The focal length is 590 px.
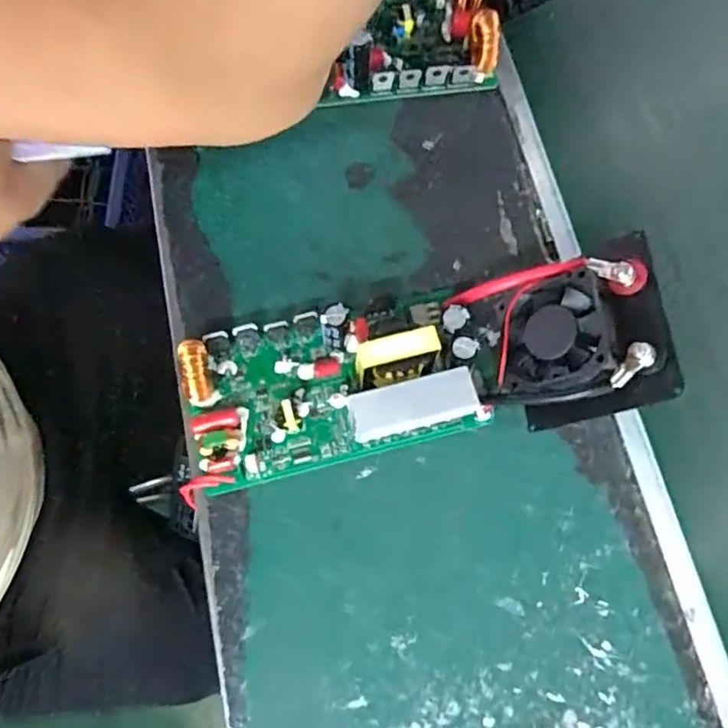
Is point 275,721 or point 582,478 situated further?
point 582,478

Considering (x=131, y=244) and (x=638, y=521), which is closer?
(x=638, y=521)

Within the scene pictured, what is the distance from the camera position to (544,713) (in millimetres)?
327

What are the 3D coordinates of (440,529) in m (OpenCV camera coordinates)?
(0.046, 0.101, 0.358)

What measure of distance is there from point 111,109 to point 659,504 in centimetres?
36.3

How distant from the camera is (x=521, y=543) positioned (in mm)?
355

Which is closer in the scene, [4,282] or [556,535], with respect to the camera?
[556,535]

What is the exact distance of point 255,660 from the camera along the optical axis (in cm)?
33.2

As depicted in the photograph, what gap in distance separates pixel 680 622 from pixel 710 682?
35mm

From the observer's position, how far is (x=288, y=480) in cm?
36.5

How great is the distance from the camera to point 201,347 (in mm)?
352

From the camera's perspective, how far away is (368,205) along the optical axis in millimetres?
431

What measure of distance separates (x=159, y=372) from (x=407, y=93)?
0.349m

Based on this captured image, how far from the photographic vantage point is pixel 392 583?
0.347 meters

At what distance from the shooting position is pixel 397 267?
41.3 centimetres

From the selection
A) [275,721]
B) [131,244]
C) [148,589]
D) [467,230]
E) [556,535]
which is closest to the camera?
[275,721]

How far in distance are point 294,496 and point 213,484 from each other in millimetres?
51

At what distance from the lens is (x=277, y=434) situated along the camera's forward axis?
1.201 feet

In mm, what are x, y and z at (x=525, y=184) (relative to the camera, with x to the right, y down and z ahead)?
(117, -130, 441)

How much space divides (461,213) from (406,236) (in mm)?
44

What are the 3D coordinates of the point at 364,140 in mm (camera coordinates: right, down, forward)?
(0, -167, 447)

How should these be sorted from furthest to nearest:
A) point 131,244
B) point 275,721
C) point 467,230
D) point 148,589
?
1. point 131,244
2. point 148,589
3. point 467,230
4. point 275,721

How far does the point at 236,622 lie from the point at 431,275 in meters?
0.257
